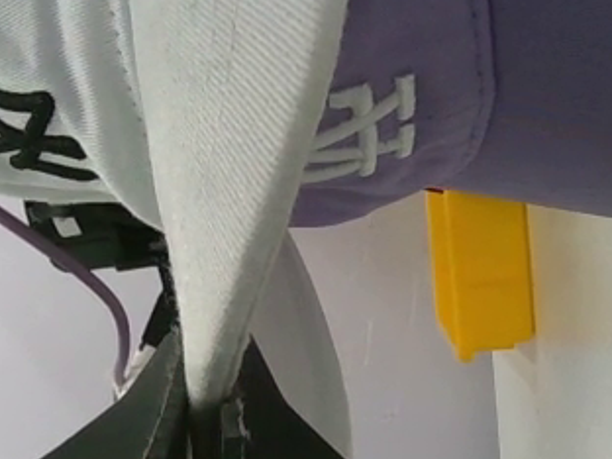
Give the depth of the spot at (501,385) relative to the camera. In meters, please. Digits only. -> 0.850
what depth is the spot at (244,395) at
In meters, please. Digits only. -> 0.105
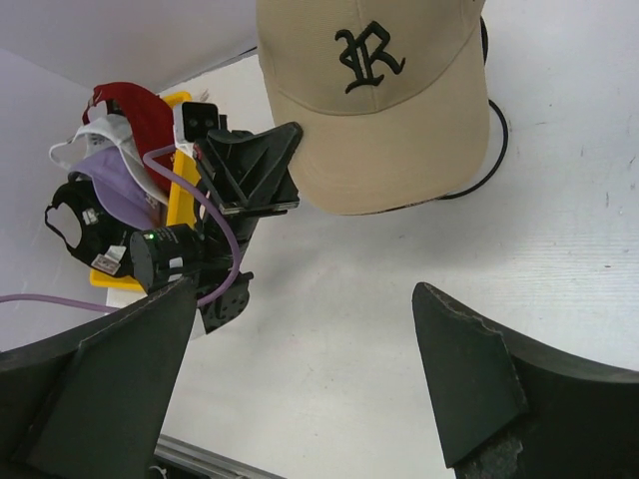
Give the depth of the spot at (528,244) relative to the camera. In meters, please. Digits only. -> 0.432
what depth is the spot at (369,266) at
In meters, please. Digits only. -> 0.533
